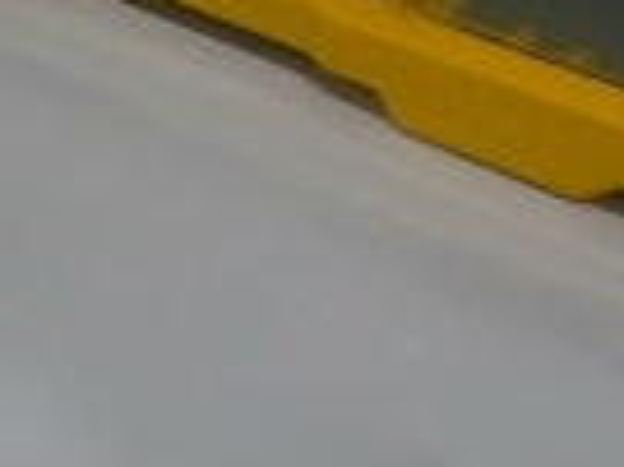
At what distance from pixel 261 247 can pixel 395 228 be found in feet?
0.105

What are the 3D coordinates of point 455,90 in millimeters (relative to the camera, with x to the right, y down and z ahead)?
(34, -34, 250)

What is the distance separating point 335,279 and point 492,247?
0.128ft

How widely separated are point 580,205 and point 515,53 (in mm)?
40

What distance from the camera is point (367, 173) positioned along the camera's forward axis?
25.0cm

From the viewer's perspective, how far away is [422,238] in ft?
0.761

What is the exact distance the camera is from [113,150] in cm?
24.7

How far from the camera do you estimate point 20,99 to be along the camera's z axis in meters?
0.260

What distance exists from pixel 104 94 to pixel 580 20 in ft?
0.391

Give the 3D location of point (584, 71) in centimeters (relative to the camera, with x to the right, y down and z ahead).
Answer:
(6.3, -3.7, 24.6)

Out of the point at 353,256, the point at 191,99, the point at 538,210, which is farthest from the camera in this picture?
the point at 191,99

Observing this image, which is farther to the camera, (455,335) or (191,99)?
(191,99)

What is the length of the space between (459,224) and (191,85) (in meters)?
0.085

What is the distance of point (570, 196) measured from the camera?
0.249 metres

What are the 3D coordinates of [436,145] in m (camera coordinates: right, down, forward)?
(0.031, -0.022, 0.262)

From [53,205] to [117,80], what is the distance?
0.056 meters

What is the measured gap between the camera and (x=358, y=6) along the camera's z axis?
26.3 centimetres

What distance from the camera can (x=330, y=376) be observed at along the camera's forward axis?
19.4 centimetres

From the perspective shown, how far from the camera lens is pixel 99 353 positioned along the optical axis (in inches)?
7.58

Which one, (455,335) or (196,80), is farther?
(196,80)

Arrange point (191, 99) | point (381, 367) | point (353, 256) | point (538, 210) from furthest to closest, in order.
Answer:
point (191, 99) → point (538, 210) → point (353, 256) → point (381, 367)

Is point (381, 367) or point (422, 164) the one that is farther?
point (422, 164)

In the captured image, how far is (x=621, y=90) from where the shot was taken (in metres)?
0.241
